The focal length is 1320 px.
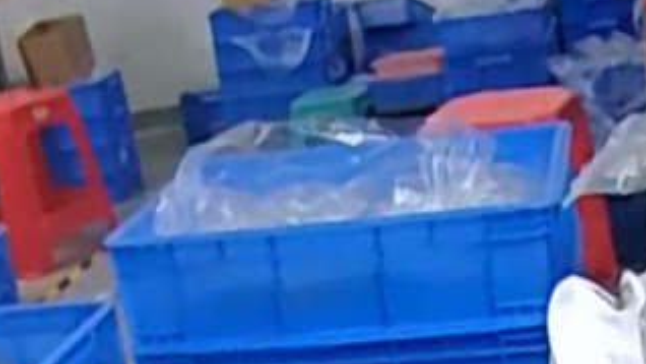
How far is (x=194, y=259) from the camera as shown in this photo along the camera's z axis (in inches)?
45.21

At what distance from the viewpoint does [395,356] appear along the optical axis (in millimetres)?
1142

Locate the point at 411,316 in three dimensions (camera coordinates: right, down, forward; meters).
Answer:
(0.076, 0.115, 1.127)

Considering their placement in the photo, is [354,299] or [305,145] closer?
[354,299]

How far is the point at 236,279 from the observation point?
3.764ft

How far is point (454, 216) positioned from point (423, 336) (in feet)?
0.362

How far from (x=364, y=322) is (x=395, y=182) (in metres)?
0.160

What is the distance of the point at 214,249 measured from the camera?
44.95 inches

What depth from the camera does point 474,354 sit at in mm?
1120

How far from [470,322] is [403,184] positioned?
0.177 metres

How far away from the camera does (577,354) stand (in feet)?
2.084

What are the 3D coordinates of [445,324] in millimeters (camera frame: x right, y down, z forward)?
(104, 121, 1117)

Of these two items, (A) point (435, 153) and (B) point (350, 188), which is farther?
(B) point (350, 188)

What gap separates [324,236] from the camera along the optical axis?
3.691 feet

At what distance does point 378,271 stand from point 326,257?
1.85 inches

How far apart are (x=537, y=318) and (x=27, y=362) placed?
2.648 ft

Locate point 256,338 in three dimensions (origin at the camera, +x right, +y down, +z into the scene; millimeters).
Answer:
(-58, 137, 1155)

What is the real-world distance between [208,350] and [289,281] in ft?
0.325

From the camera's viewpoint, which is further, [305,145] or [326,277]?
[305,145]

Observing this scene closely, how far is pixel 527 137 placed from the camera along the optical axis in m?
1.301

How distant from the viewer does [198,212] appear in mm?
1265
